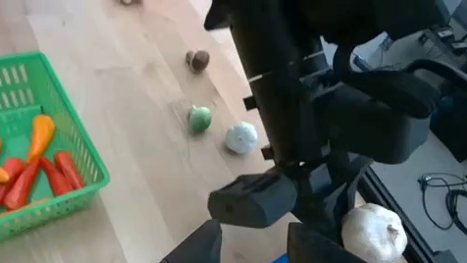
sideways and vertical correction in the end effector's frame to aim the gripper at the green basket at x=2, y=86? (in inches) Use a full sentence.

In gripper coordinates, pointing the fingers straight at the green basket at x=2, y=86 calls for a shift of 8.6 in left and 1.3 in up.

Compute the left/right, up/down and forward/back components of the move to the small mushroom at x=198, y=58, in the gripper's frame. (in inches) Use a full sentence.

In the gripper's frame, the offset from the fingertips to the small mushroom at x=198, y=58 is 2.0 in left, 2.2 in up and 13.5 in forward.

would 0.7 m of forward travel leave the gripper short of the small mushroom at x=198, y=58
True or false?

False

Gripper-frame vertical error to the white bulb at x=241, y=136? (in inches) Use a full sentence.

The gripper's vertical error to the white bulb at x=241, y=136, expressed in its own frame, is 1.1 in down.

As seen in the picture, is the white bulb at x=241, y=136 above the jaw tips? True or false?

True.

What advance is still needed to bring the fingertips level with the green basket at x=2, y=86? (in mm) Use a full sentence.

In the pointing direction, the distance still to close between the jaws and the green basket at x=2, y=86 is 203 mm.

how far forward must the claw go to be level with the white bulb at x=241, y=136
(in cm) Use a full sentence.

Ignoring sideways offset, the white bulb at x=241, y=136 is ahead of the fingertips along the approach axis by 26.2 cm.

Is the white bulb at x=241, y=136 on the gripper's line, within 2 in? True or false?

True

